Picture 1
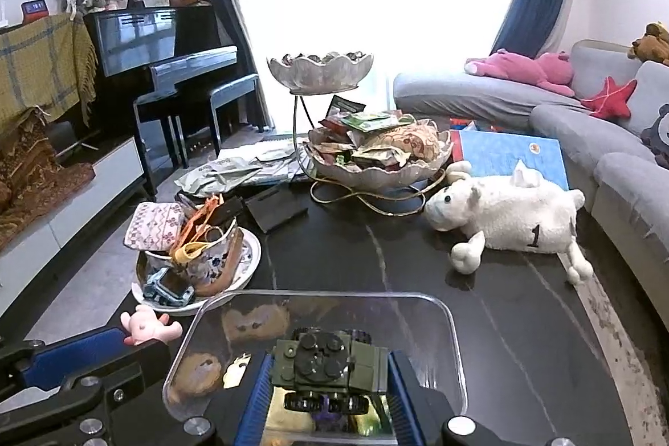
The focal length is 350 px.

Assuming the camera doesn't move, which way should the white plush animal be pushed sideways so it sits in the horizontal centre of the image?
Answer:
Left.
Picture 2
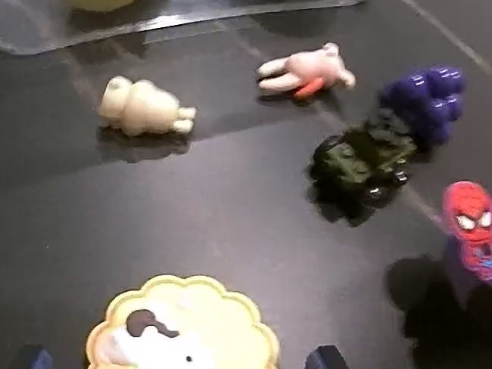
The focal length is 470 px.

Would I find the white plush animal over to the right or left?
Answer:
Left.
